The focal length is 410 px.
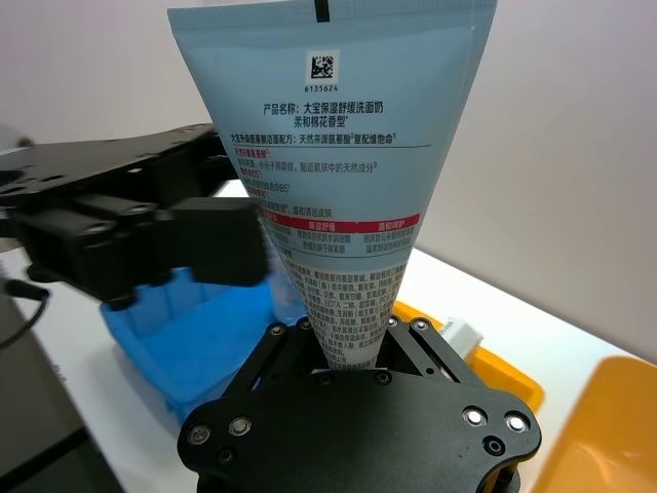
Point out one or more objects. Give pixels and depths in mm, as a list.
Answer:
- tube (335, 184): 94 mm
- blue bin (174, 345): 481 mm

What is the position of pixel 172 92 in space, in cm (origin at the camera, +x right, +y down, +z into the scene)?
(-31.0, -30.1, 79.1)

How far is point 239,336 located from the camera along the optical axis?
0.50m

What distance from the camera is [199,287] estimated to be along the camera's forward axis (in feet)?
1.71

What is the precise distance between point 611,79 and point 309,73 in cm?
42.5

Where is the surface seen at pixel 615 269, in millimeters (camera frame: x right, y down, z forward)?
(326, 28, 457)

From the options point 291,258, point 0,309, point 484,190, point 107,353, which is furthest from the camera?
point 0,309

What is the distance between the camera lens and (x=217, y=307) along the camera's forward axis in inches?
20.99

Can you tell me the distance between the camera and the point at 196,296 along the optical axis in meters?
0.52

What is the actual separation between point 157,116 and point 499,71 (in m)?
0.64

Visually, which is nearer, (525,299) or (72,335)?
(72,335)

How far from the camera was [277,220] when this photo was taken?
0.11m

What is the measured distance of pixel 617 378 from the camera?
13.09 inches

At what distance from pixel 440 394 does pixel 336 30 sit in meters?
0.10

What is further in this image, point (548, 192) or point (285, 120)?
point (548, 192)

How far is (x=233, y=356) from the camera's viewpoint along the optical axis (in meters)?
0.47

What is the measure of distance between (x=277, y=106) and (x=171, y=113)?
0.81 meters

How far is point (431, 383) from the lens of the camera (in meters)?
0.12
